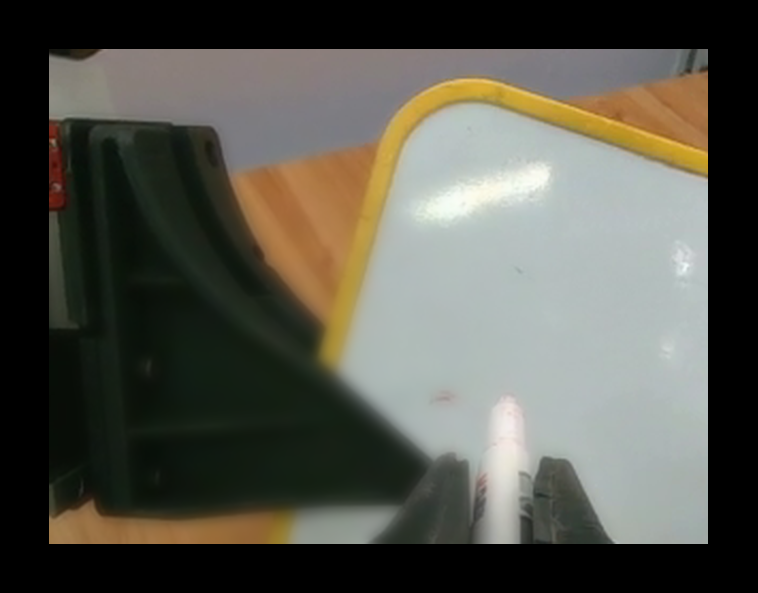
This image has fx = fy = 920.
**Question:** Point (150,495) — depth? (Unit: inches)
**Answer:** Roughly 9.8 inches.

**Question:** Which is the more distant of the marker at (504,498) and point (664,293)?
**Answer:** Point (664,293).

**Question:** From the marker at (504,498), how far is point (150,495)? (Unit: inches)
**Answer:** Roughly 5.7 inches.

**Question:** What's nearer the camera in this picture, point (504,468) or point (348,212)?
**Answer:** Point (504,468).

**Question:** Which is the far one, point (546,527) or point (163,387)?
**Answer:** Point (163,387).

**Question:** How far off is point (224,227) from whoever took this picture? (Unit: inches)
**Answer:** Roughly 10.3 inches.

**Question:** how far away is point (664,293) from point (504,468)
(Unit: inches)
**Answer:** Roughly 4.7 inches.

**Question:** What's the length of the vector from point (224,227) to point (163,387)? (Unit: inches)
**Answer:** Roughly 1.8 inches.

